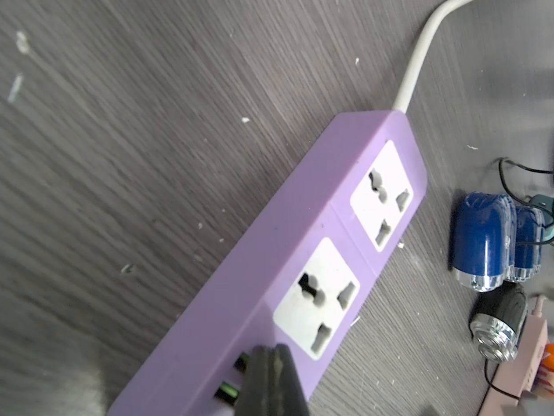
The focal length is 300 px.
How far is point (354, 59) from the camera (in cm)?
14.5
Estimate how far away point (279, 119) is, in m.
0.123
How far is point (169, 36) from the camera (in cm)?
9.3
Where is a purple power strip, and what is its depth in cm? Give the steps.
Pixel: (246, 271)
Edge pixels: (221, 262), (336, 351)
Apparent span = sqrt((336 - 221)**2 + (351 - 262)**2) = 145 px
Actual span ~ 5.2 cm
Depth = focal length * actual span / apparent span = 300 * 5.2 / 145 = 10.8 cm
